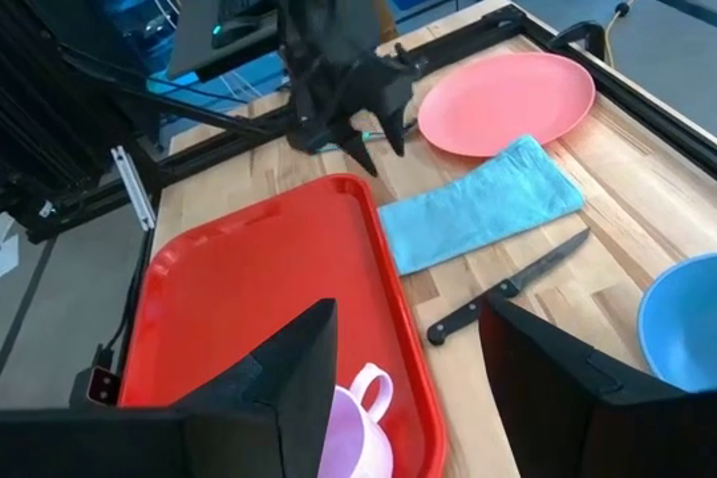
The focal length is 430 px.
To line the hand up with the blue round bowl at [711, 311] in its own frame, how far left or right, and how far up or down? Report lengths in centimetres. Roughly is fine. 27 cm right, 12 cm down
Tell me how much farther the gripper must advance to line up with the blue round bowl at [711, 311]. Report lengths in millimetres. ~215 mm
